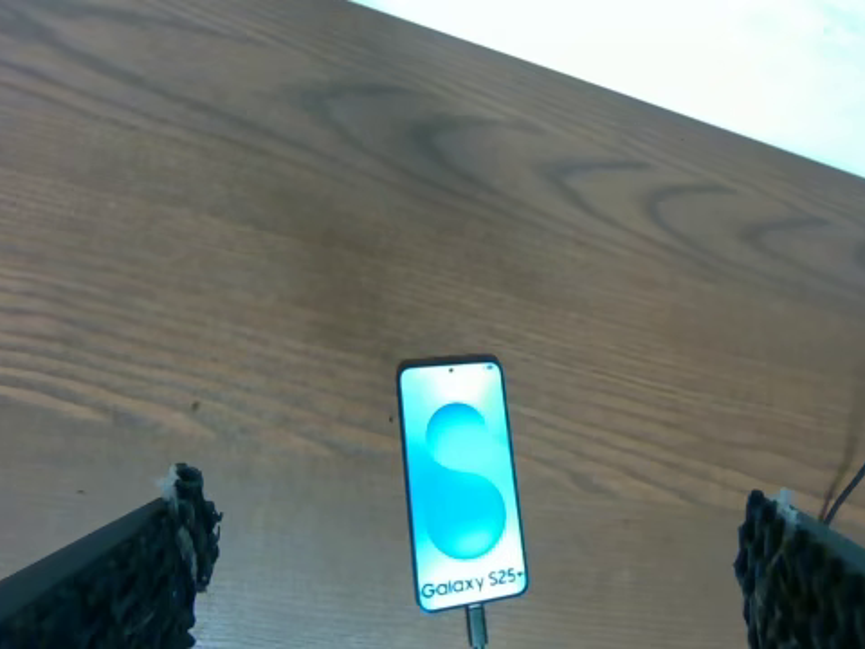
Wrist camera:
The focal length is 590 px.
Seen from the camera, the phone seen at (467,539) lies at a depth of 0.383 meters.
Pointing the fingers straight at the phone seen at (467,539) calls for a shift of 0.010 meters to the left and 0.223 meters down.
